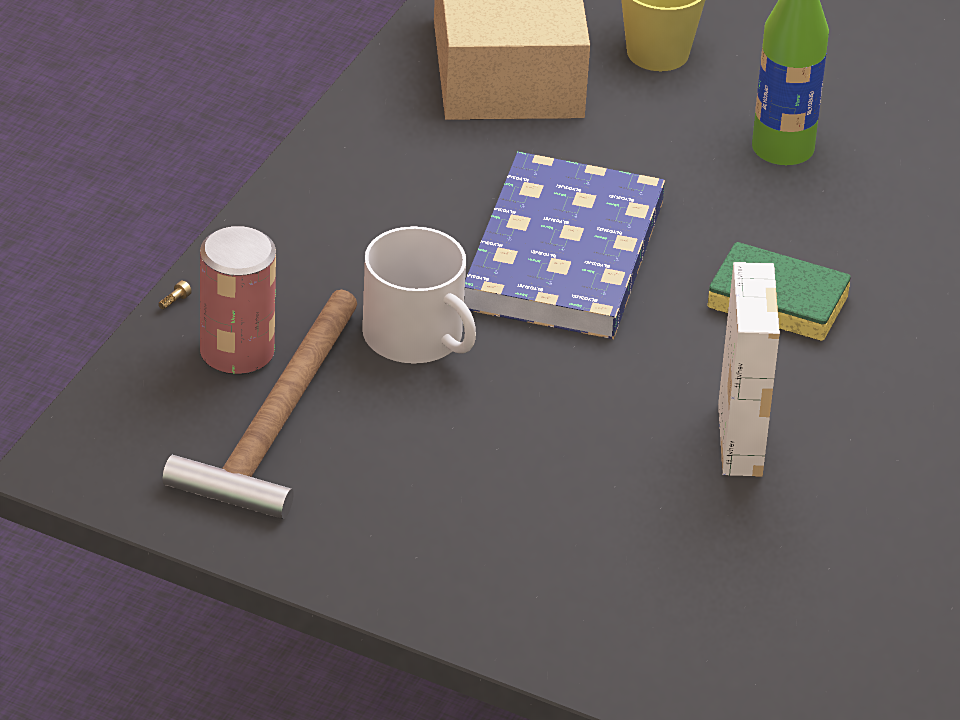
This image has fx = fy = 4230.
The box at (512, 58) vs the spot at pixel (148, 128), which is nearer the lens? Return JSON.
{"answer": "box at (512, 58)"}
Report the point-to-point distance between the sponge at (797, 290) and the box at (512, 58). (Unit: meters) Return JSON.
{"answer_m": 0.38}
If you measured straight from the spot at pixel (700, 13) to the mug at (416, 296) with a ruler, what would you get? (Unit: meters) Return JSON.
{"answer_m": 0.53}
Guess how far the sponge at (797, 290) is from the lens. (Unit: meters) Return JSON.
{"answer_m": 3.83}
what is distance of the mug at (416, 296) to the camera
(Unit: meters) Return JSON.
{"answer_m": 3.71}
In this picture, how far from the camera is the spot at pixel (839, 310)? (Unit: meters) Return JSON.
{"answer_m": 3.84}
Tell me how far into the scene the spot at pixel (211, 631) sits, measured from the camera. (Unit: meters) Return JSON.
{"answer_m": 4.45}
